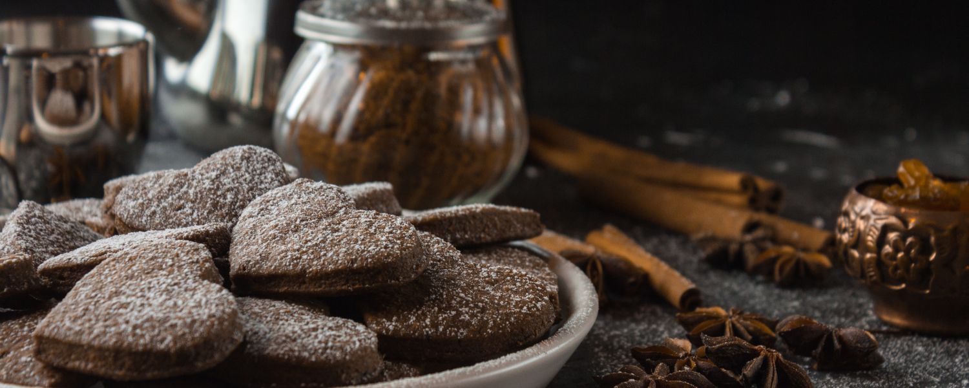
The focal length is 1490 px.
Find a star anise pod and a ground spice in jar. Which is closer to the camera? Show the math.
Star anise pod: at (831, 344), depth ≈ 39.3 cm
Ground spice in jar: at (420, 123), depth ≈ 46.9 cm
Compare the depths: 39.3 < 46.9
Answer: star anise pod
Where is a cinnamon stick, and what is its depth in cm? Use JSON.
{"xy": [695, 213], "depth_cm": 51.4}
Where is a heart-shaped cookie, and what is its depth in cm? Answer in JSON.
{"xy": [145, 316], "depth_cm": 31.9}
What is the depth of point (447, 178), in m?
0.479
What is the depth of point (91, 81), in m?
0.483
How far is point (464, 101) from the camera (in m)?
0.477
